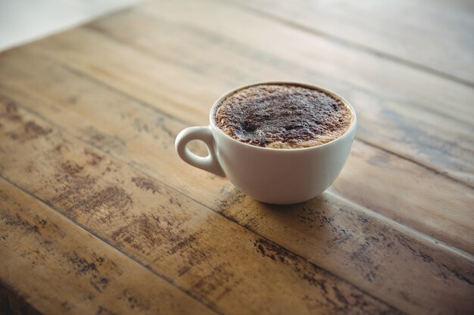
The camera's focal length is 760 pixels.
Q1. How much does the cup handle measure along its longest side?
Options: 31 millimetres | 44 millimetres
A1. 44 millimetres

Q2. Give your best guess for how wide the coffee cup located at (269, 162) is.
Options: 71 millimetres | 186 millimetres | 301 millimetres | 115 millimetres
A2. 115 millimetres

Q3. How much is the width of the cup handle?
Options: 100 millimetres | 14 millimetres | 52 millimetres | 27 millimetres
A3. 27 millimetres

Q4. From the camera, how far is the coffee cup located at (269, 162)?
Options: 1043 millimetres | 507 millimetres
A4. 507 millimetres

